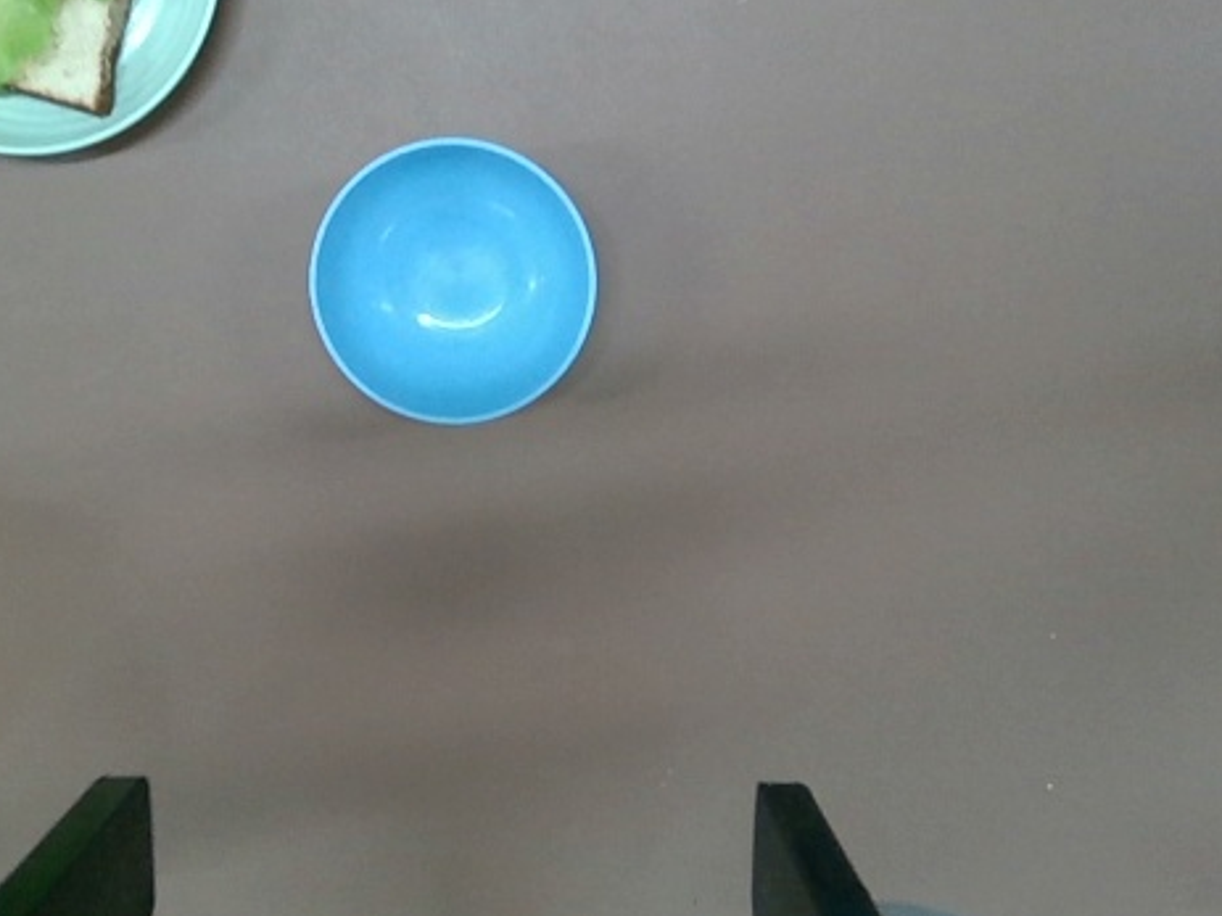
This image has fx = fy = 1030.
### Grasp planning: width of the blue bowl at [452, 262]? Roughly is fine.
5 in.

### Range to the blue bowl at [452, 262]? Roughly is fine.
20 in.

